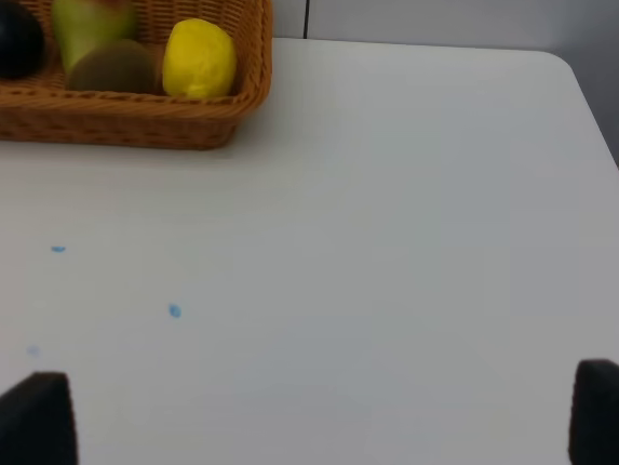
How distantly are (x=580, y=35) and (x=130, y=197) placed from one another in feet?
1.586

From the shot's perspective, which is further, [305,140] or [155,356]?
[305,140]

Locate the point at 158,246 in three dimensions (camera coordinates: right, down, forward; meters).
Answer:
(-0.111, 0.010, 0.477)

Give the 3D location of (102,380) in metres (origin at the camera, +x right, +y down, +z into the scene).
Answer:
(-0.128, 0.091, 0.403)

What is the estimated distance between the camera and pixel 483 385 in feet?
1.387

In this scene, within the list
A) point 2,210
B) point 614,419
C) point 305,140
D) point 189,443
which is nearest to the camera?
point 614,419

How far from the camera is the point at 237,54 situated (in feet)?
1.941

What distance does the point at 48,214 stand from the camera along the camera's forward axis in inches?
19.23

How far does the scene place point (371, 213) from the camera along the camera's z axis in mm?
517

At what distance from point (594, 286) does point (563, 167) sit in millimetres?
131

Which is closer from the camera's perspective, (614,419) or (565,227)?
(614,419)

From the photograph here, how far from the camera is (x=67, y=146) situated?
539 mm

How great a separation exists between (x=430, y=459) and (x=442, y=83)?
38.4 centimetres

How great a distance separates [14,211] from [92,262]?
8.0 centimetres

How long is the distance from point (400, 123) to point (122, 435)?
362 mm

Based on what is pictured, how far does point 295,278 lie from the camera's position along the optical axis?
1.533 feet

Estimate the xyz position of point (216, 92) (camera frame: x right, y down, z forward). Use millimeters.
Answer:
(-75, -113, 525)

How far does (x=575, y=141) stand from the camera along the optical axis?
23.62 inches

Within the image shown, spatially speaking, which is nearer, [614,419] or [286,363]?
[614,419]

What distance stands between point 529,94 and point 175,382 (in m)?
0.444

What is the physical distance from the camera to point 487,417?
408 mm

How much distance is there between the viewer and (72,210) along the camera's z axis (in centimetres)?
49.3

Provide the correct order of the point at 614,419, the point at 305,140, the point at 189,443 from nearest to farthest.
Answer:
the point at 614,419 < the point at 189,443 < the point at 305,140
